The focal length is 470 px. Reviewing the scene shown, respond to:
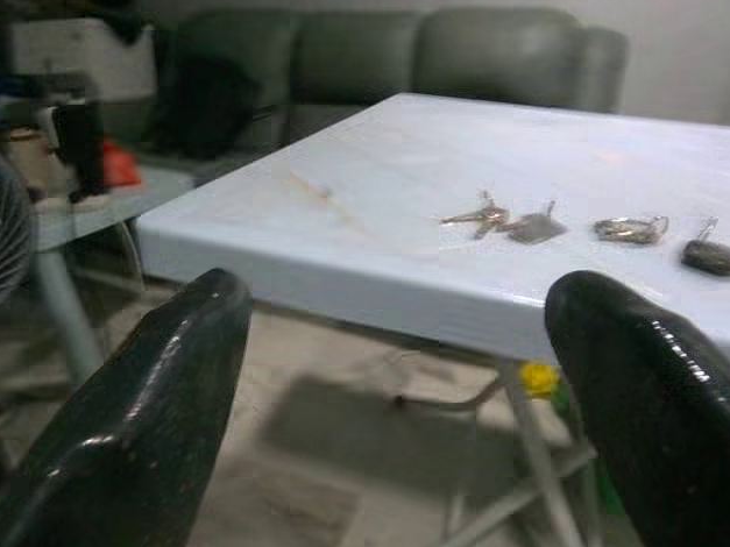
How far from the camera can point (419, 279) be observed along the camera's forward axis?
0.949ft

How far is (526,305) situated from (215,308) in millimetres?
223

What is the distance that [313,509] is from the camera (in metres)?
0.904

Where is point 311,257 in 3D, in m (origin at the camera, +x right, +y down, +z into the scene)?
(-0.035, -0.011, 0.312)

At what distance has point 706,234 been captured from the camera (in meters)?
0.339

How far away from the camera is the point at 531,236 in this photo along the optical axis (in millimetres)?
333

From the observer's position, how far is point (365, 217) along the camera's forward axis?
0.353 metres

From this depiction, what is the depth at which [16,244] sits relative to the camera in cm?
54.6

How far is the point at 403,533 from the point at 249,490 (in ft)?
1.019

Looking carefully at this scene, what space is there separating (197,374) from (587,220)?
0.355m

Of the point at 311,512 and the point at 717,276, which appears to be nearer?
the point at 717,276

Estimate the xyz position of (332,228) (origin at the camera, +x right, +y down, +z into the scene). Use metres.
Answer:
(-0.023, -0.032, 0.333)

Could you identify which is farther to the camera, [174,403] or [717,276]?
[717,276]

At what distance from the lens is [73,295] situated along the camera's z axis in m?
1.086

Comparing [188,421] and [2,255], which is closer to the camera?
[188,421]

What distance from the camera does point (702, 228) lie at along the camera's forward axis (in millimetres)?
350

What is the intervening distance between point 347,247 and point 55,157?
106.2 centimetres
